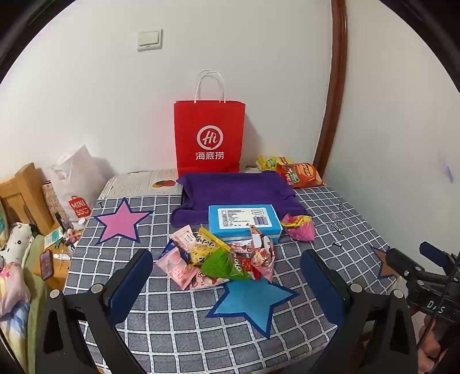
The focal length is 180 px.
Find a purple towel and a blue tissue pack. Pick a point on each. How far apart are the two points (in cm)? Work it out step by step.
Purple towel: at (205, 190), depth ~ 55.9 cm
Blue tissue pack: at (230, 222), depth ~ 36.9 cm
Gap across the image ~ 11.0 cm
Depth gap = 55.9 - 36.9 = 19.0 cm
Straight-line distance = sqrt(gap across the image**2 + depth gap**2) = sqrt(11.0**2 + 19.0**2) = 22.0 cm
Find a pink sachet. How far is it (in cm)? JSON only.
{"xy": [171, 263], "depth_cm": 30.9}
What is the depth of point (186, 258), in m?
0.33
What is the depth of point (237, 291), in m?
0.29
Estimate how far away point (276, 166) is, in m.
0.66
